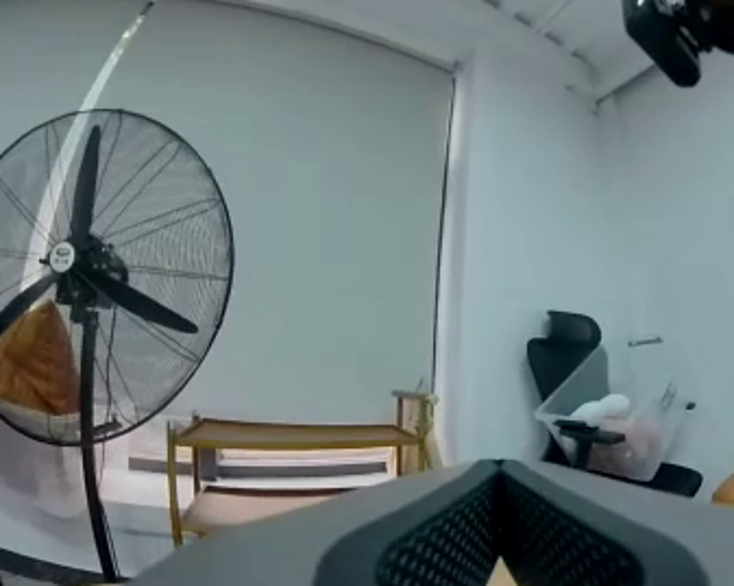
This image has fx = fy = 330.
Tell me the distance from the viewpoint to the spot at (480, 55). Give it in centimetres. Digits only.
152.8
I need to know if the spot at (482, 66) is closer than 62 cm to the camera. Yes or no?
No.
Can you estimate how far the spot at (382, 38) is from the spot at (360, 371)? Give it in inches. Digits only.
67.0
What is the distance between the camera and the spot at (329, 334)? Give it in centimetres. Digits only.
137.5
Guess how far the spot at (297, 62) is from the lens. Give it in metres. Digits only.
1.512
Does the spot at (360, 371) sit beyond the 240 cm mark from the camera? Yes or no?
No.
